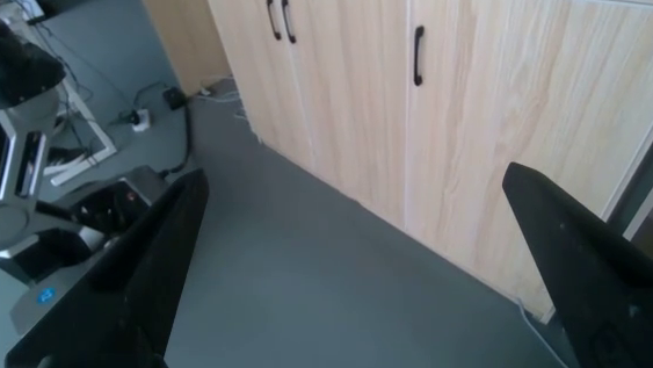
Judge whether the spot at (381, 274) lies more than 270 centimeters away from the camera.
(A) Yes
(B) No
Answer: (B) No
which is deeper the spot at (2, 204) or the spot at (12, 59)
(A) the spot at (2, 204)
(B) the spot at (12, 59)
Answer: (A) the spot at (2, 204)
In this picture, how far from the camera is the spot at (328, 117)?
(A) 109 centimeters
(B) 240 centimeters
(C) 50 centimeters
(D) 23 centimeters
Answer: (A) 109 centimeters
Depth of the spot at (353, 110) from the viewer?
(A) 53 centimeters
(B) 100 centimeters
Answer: (B) 100 centimeters
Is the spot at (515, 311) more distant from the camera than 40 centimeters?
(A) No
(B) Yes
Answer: (B) Yes
